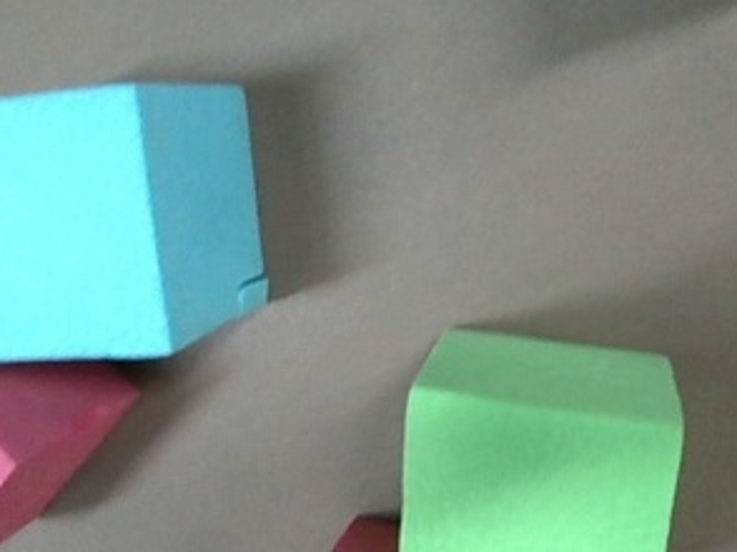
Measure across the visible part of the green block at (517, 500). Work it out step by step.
Actual size: about 5.7 cm
Endpoints: (404, 485), (667, 521)
Size in the image = sqrt((667 - 404)^2 + (521 - 485)^2) = 265 px
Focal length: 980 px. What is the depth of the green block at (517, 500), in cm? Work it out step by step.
Distance from the camera = focal length * actual size / size in the image = 980 * 5.7 / 265 = 21.1 cm
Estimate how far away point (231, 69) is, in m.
0.26
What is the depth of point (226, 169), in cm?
24.9
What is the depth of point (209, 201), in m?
0.24
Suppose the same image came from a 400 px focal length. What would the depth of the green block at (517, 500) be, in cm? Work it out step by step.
Distance from the camera = focal length * actual size / size in the image = 400 * 5.7 / 265 = 8.6 cm
